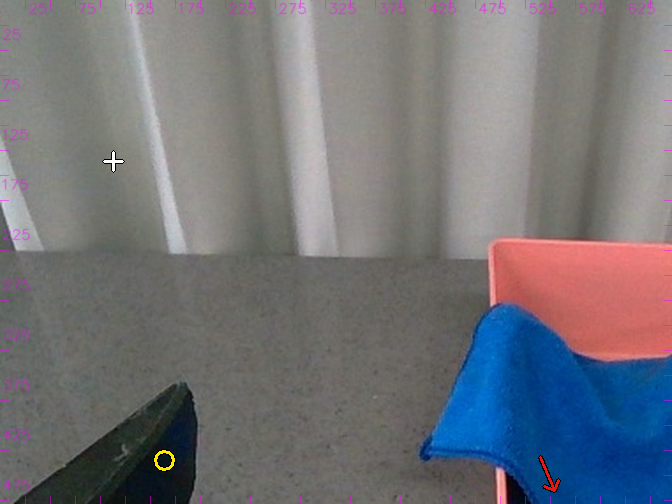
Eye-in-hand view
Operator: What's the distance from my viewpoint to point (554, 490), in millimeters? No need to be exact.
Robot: 356
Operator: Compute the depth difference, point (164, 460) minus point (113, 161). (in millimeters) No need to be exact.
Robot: -670
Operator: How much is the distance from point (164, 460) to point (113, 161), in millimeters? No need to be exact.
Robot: 712
